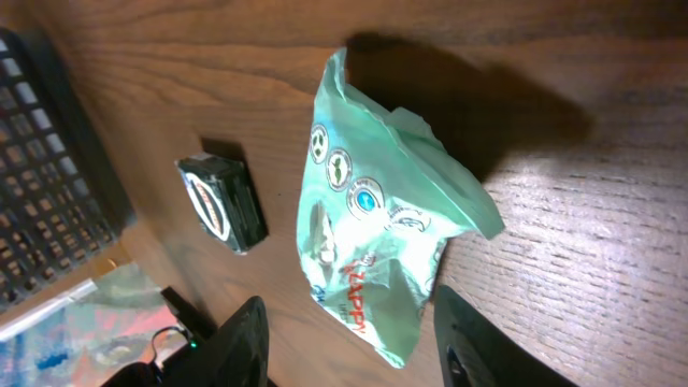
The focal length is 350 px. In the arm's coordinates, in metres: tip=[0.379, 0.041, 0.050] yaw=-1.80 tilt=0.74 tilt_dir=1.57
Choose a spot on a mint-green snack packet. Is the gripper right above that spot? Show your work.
Mint-green snack packet: pixel (392, 198)
Where the gripper would land: (416, 249)
Offset right in the picture ≈ -0.005 m
Offset up in the picture ≈ 0.023 m
Picture right, in the arm's axes = (cos(yaw), sin(yaw)) = (cos(-1.80), sin(-1.80)) = (-0.227, -0.974)
Picture up, in the arm's axes = (-sin(yaw), cos(yaw)) = (0.974, -0.227)
Move = offset right * picture right + offset up * picture up = -0.005 * (-0.227, -0.974) + 0.023 * (0.974, -0.227) = (0.024, 0.000) m
New position = tip + move = (0.379, 0.041) + (0.024, 0.000) = (0.403, 0.041) m
Length of the move = sqrt(0.024^2 + 0.000^2) = 0.024 m
Lined up (within 0.02 m)? 0.024 >= 0.02, so no
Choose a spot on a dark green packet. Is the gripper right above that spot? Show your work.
Dark green packet: pixel (216, 177)
Where the gripper would land: (416, 249)
Offset right in the picture ≈ -0.147 m
Offset up in the picture ≈ -0.034 m (measured in the arm's xy plane; from this camera angle, the point appears above the landing spot)
Picture right, in the arm's axes = (cos(yaw), sin(yaw)) = (cos(-1.80), sin(-1.80)) = (-0.227, -0.974)
Picture up, in the arm's axes = (-sin(yaw), cos(yaw)) = (0.974, -0.227)
Move = offset right * picture right + offset up * picture up = -0.147 * (-0.227, -0.974) + (-0.034) * (0.974, -0.227) = (0.000, 0.151) m
New position = tip + move = (0.379, 0.041) + (0.000, 0.151) = (0.379, 0.192) m
Length of the move = sqrt(0.000^2 + 0.151^2) = 0.151 m
Lined up (within 0.02 m)? 0.151 >= 0.02, so no
